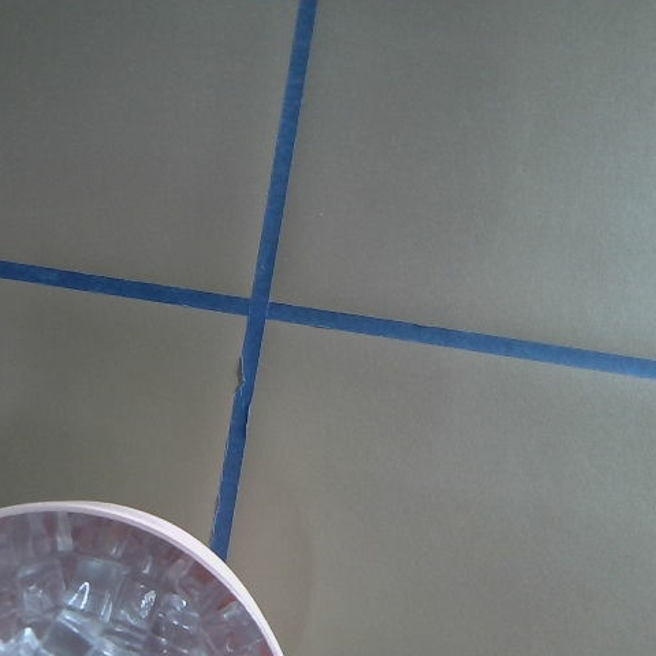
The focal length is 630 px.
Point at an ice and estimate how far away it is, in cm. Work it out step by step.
Location: (38, 580)
Endpoints: (37, 561), (45, 616)
Span in the image = √((45 − 37)² + (616 − 561)²) = 56 px
Physical span ≈ 2.6 cm
Distance = focal length × physical span ÷ span in the image = 630 × 2.6 ÷ 56 = 29.2 cm
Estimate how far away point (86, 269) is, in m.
0.362
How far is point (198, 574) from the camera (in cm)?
30.0
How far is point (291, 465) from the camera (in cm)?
35.0
